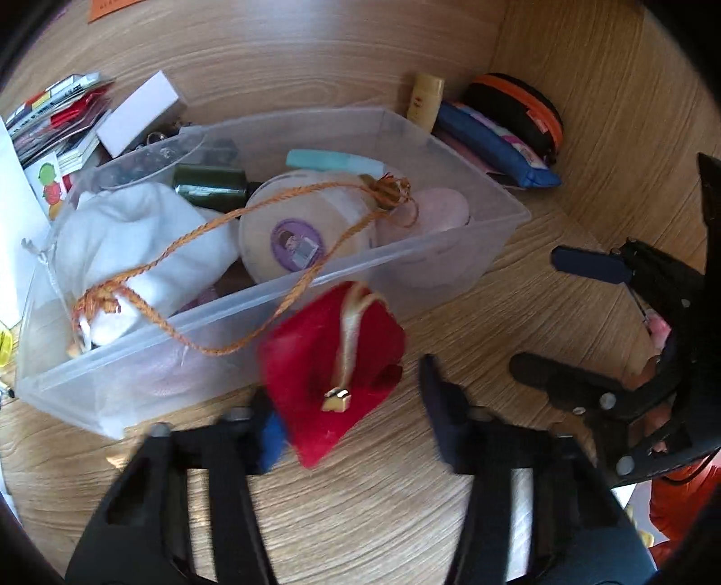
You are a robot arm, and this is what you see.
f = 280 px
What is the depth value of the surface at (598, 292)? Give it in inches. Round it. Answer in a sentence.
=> Seen from the camera, the surface at (598, 292) lies at a depth of 8 inches.
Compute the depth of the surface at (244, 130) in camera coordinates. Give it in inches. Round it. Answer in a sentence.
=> The camera sees the surface at (244, 130) at a depth of 6 inches.
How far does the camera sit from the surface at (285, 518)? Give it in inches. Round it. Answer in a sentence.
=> Seen from the camera, the surface at (285, 518) lies at a depth of 4 inches.
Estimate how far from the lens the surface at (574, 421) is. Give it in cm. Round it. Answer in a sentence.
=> The range from the camera to the surface at (574, 421) is 13 centimetres.
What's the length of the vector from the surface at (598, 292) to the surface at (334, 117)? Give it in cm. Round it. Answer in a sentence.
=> The direct distance between the surface at (598, 292) and the surface at (334, 117) works out to 31 centimetres.
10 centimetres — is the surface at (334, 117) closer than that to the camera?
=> No
